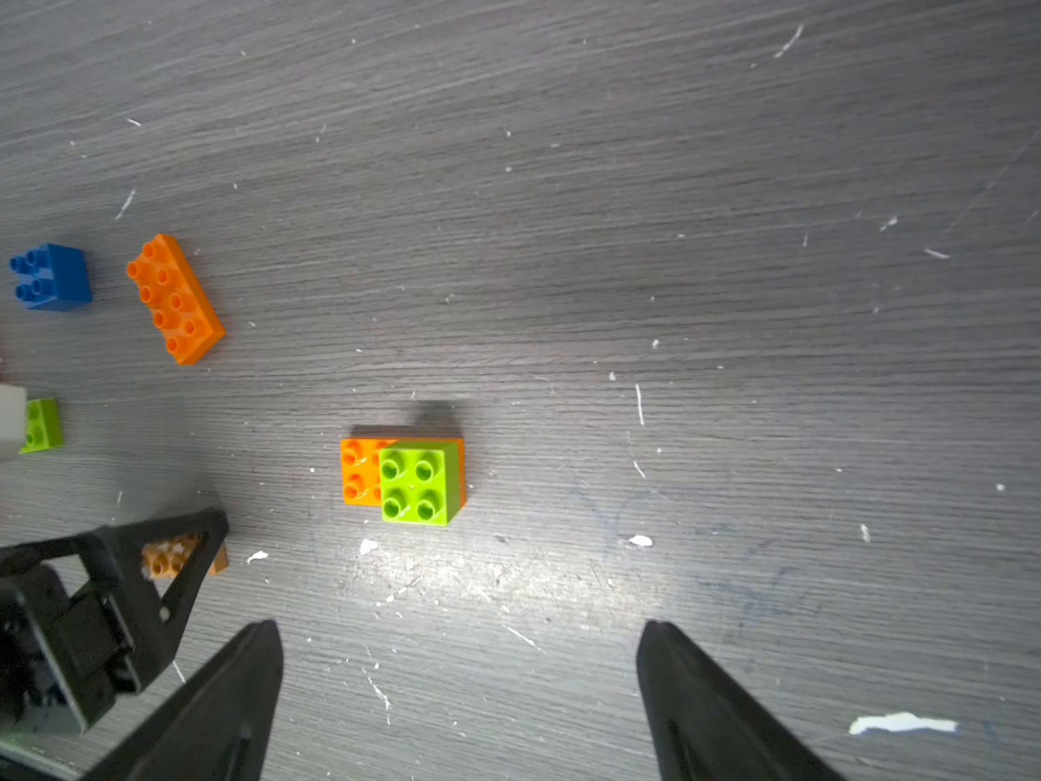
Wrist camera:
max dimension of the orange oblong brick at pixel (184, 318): 6.8 cm
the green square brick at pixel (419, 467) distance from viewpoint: 19.0 cm
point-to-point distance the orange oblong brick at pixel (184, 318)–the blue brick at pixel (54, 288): 8.9 cm
